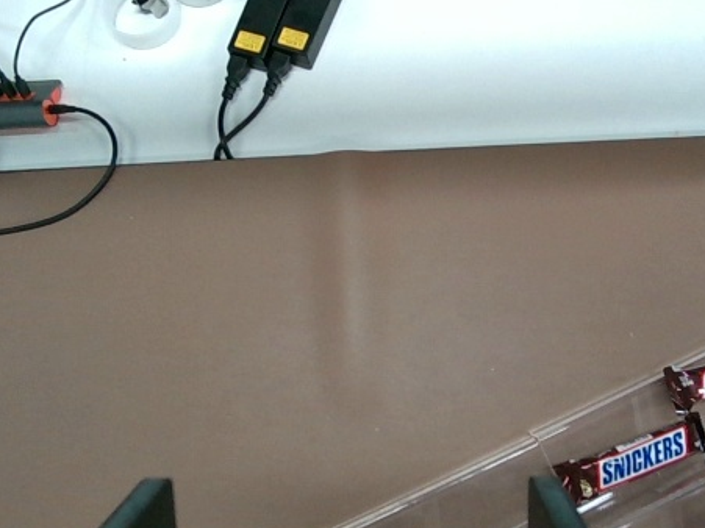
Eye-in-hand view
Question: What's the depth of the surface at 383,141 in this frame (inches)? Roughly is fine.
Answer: about 27 inches

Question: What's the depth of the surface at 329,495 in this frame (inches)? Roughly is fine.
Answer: about 22 inches

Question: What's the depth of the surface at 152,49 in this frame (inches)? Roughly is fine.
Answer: about 28 inches

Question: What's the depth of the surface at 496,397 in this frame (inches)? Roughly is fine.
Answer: about 23 inches

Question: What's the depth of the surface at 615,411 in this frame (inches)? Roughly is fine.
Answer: about 22 inches

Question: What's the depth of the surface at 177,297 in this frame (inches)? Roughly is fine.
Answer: about 25 inches

